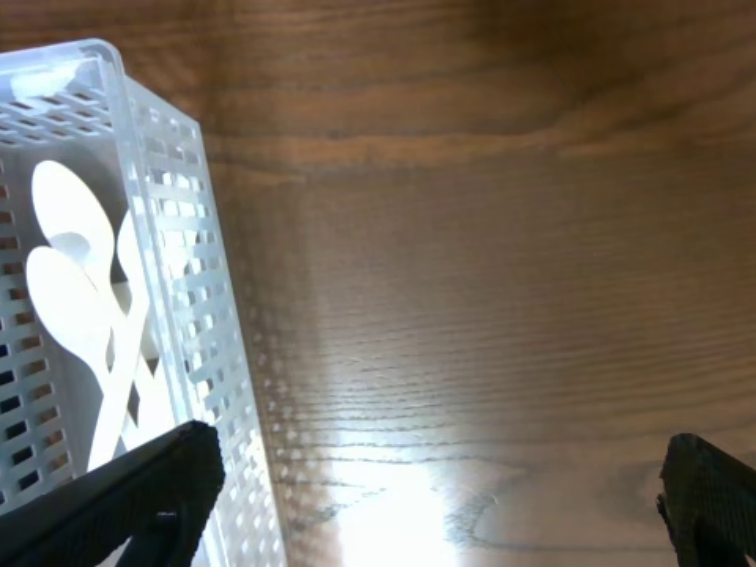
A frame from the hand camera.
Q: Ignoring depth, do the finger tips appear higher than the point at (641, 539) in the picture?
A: yes
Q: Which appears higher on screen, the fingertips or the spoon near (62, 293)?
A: the spoon near (62, 293)
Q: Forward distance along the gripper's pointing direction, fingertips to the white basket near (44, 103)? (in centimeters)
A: 15.7
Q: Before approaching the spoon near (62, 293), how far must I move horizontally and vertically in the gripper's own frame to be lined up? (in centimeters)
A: 20.2 to the left, 4.7 down
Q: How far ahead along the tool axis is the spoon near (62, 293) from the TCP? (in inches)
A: 6.7
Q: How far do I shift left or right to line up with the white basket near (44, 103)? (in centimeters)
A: 17.1 to the left
